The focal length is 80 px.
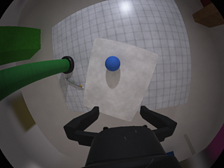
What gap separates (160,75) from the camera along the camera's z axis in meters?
0.292

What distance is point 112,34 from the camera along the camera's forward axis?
28.3 centimetres

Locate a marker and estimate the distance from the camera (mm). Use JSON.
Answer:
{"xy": [73, 82], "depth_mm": 369}

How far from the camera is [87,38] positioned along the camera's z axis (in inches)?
12.07

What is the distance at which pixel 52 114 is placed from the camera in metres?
1.561

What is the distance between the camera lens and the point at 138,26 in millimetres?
253

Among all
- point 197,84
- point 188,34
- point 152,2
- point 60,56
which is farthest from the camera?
point 197,84

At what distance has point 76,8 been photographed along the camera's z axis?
0.759m

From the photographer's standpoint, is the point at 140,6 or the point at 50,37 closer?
the point at 140,6

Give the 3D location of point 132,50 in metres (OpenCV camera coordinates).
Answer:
(0.081, -0.132, 0.286)

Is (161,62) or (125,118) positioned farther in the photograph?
(125,118)

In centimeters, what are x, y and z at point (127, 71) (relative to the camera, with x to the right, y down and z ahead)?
(6.2, -4.8, 31.6)

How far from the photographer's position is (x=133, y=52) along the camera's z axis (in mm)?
288

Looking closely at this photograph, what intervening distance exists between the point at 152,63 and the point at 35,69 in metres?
0.407

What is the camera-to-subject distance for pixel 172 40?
236mm

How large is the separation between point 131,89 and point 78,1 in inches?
59.59

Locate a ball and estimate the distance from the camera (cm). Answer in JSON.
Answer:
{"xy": [112, 63], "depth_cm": 26.2}

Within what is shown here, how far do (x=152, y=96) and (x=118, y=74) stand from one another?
0.183 m

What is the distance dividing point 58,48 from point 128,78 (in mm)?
409
